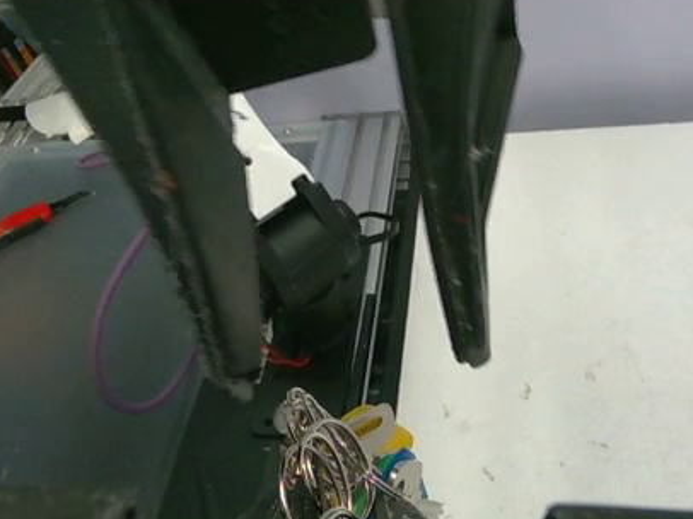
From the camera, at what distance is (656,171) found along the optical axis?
590 millimetres

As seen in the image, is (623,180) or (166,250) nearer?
(166,250)

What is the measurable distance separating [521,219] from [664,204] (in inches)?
4.64

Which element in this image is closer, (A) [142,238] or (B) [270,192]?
(B) [270,192]

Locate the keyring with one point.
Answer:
(328,480)

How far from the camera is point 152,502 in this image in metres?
0.479

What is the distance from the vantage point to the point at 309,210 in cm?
44.7

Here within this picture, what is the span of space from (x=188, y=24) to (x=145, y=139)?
0.101ft

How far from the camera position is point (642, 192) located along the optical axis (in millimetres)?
579

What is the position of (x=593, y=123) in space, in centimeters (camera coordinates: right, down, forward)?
(26.2, -14.5, 70.7)

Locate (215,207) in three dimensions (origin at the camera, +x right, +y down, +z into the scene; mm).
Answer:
(-23, -9, 117)

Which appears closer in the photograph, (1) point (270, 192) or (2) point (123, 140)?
(2) point (123, 140)

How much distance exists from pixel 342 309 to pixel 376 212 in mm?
122

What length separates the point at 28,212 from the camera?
0.698 metres

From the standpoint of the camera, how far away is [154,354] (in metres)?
0.567

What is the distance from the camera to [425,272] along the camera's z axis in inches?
22.54

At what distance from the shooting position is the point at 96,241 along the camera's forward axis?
677 millimetres

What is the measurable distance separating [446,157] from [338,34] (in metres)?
0.046
